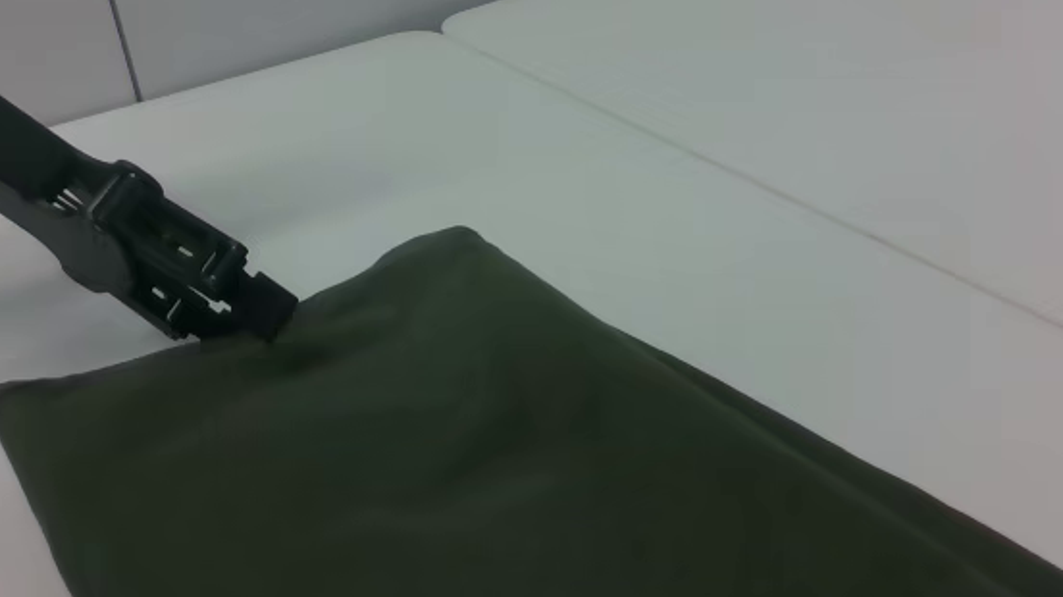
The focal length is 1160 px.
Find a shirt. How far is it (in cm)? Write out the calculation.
Location: (505, 519)
Opposite edges: (18, 477), (894, 477)
Apparent size = 894 − 18 = 876 px
Real size ≈ 29.6 cm
Distance from the camera = focal length × real size / apparent size = 1160 × 29.6 / 876 = 39.2 cm
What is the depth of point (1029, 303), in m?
0.440
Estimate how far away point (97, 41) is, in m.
0.723
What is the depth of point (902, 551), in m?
0.339
